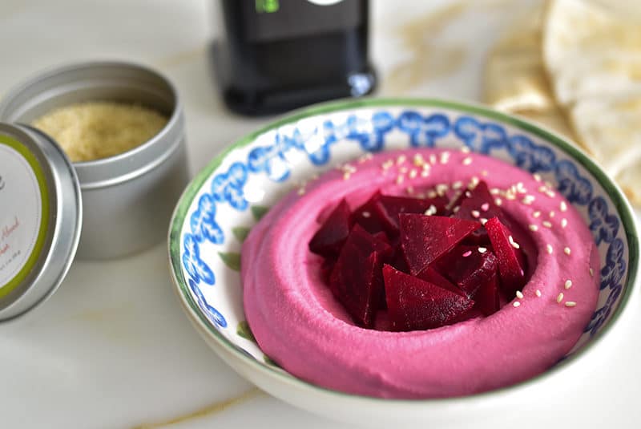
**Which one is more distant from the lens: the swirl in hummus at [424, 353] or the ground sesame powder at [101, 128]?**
The ground sesame powder.

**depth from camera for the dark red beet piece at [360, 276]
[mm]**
About 334 millimeters.

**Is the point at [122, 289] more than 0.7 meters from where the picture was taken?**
Nope.

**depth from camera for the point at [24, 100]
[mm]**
About 390 millimeters.

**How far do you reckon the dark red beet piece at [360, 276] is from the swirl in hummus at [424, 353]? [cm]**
About 3.5 centimeters.

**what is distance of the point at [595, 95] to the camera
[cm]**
About 43.3 centimeters.

